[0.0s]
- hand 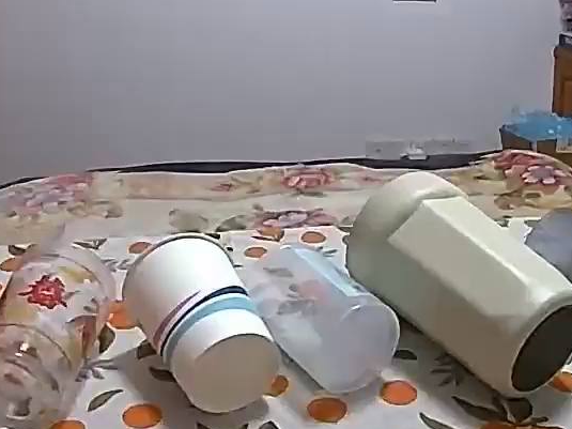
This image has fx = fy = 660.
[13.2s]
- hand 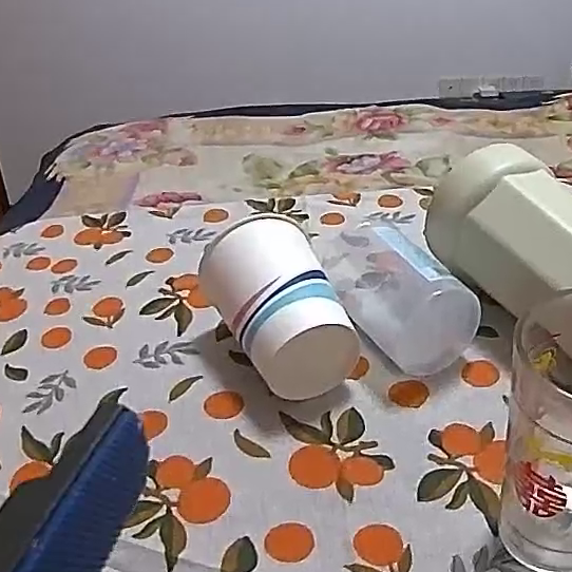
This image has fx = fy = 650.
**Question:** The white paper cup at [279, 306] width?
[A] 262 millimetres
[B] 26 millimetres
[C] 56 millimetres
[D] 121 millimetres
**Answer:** C

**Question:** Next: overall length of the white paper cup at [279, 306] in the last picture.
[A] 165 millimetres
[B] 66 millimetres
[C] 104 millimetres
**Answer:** C

